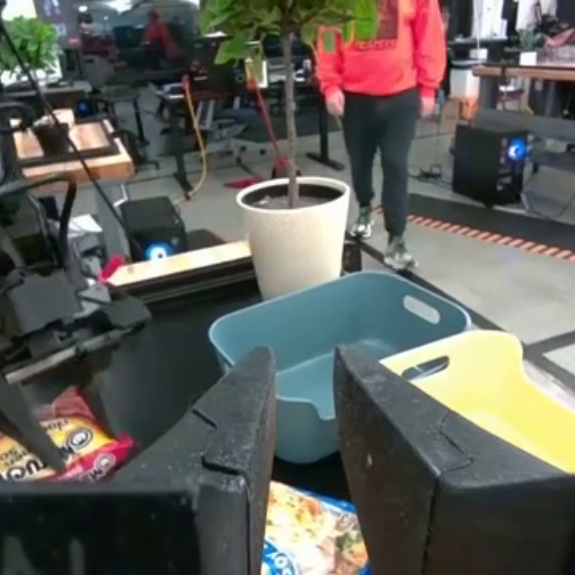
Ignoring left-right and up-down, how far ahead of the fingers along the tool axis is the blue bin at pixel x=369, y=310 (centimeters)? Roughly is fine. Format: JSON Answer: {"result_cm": 40}
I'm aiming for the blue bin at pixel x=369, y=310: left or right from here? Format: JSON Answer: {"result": "right"}
